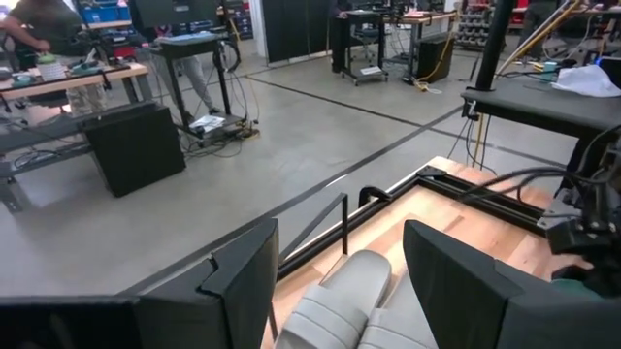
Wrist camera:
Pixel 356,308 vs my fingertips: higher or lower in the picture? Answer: lower
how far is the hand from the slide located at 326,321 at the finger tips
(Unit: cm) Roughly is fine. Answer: 34
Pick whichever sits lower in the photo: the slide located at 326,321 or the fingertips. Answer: the slide located at 326,321
